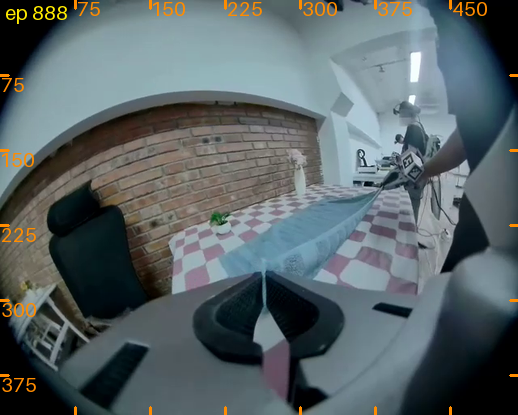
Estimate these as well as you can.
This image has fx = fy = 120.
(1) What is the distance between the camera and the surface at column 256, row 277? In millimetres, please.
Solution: about 95 mm
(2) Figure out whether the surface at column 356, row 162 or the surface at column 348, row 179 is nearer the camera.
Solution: the surface at column 348, row 179
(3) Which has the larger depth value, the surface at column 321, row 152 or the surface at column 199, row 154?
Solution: the surface at column 321, row 152
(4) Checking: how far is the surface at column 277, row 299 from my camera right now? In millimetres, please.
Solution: about 83 mm
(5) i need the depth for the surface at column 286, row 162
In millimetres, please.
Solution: about 942 mm
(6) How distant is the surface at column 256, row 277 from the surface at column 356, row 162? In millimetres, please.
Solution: about 2774 mm
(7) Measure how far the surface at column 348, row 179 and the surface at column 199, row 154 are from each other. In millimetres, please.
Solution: about 1520 mm
